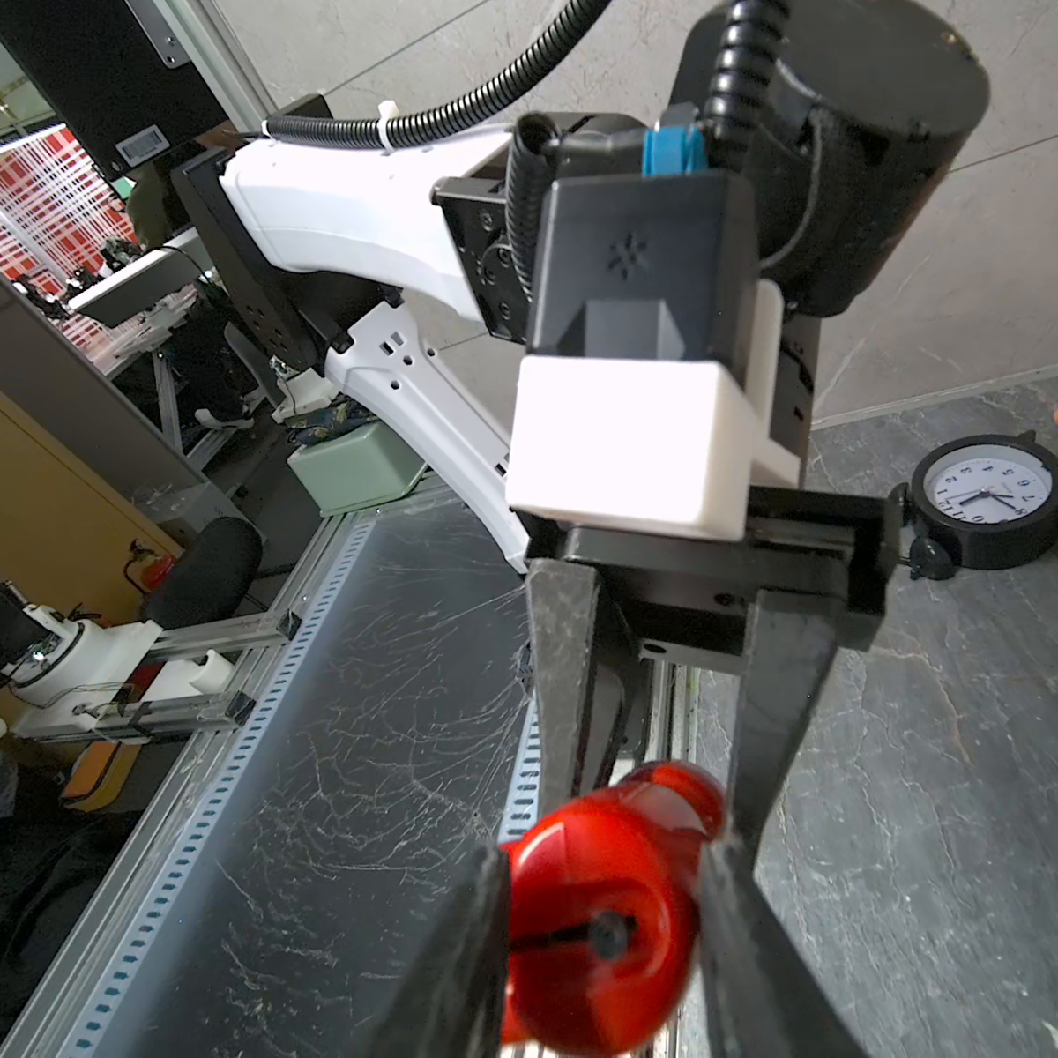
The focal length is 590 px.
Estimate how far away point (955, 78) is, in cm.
13.1
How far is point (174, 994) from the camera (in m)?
0.483
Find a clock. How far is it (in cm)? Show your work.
Pixel: (992, 501)
Edge pixels: (974, 436), (1004, 567)
Apparent span = sqrt((1004 - 974)^2 + (567 - 436)^2) = 134 px
Physical span ≈ 10.8 cm
Depth = focal length * physical span / apparent span = 590 * 10.8 / 134 = 47.6 cm
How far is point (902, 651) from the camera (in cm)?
44.3
